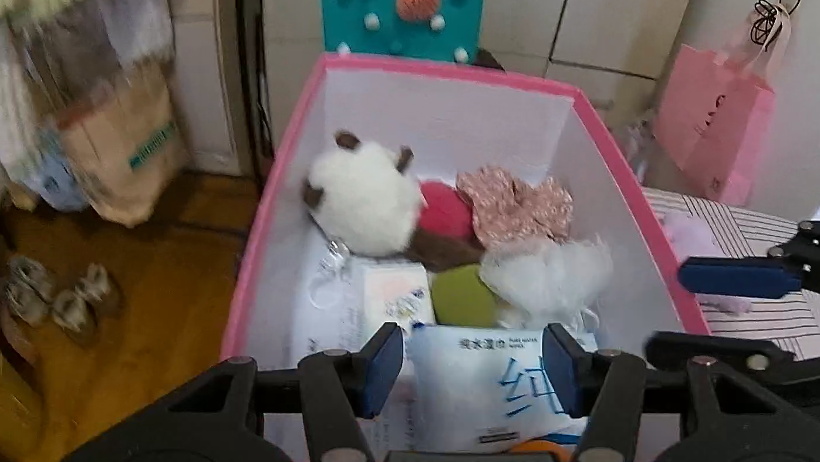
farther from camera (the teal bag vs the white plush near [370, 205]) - the teal bag
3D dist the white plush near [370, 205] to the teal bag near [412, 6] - 562 millimeters
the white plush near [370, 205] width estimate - 73 millimeters
